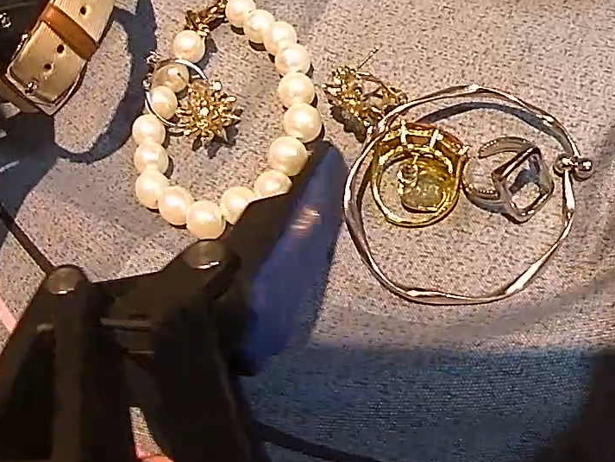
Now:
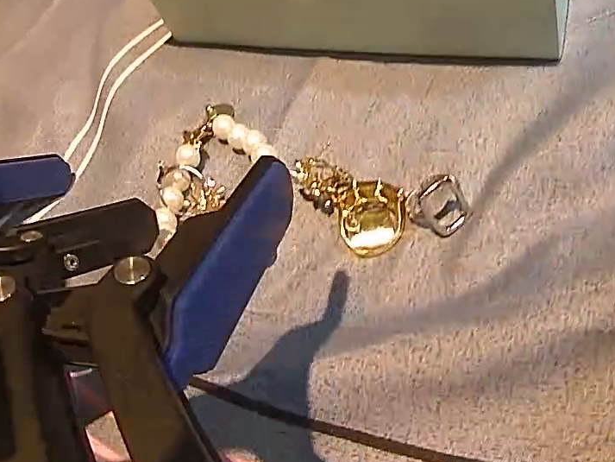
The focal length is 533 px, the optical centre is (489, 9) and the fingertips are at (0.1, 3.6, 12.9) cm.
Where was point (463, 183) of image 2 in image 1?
[562, 136]
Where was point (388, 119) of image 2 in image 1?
[464, 31]
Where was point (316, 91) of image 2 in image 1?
out of view
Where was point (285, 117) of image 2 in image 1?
[324, 8]
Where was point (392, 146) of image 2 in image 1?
[467, 69]
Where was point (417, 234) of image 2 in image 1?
[482, 212]
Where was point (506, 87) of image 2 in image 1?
out of view
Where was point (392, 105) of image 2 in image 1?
[470, 13]
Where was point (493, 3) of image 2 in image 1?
out of view
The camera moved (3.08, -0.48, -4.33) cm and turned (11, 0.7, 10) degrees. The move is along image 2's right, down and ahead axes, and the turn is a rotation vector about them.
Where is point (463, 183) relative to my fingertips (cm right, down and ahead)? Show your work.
In image 1: (562, 136)
Lens distortion: small
With the camera's turn undone = (562, 136) rotated by (-11, -0.7, -10) degrees = (591, 234)
Shift in x = 591 - 463 = 128 px
Pixels from centre = 591 - 489 = 102 px
Depth = (focal length * move right - pixels from centre * move ahead) / shift = (533 * 3.08 - 102 * (-4.33)) / 128 = (1641.64 - (-441.66)) / 128 = 2083.3 / 128 = 16.3 cm
Right of the camera ≈ -0.8 cm
Down from the camera ≈ 5.5 cm
Offset = (right, down, depth) - fingertips = (-0.8, 5.5, 16.3) - (0.1, 3.6, 12.9) = (-0.9, 1.9, 3.4) cm
If I closed now, would that point be between the fingertips? no
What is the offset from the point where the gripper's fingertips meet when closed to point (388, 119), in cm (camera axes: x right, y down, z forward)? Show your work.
In image 1: (464, 31)
Lens distortion: small
With the camera's turn undone = (464, 31) rotated by (-11, -0.7, -10) degrees = (470, 140)
Shift in x = 470 - 388 = 82 px
Pixels from centre = 470 - 489 = -19 px
Depth = (focal length * move right - pixels from centre * move ahead) / shift = (533 * 3.08 - (-19) * (-4.33)) / 82 = (1641.64 - 82.27) / 82 = 1559.37 / 82 = 19.0 cm
Right of the camera = (x - centre x) * depth / focal length = (388 - 489) * 19.0 / 533 = -3.6 cm
Down from the camera = (y - centre y) * depth / focal length = (119 - 9) * 19.0 / 533 = 3.9 cm
Offset = (right, down, depth) - fingertips = (-3.6, 3.9, 19.0) - (0.1, 3.6, 12.9) = (-3.7, 0.3, 6.1) cm
If I closed now, would that point be between the fingertips? no
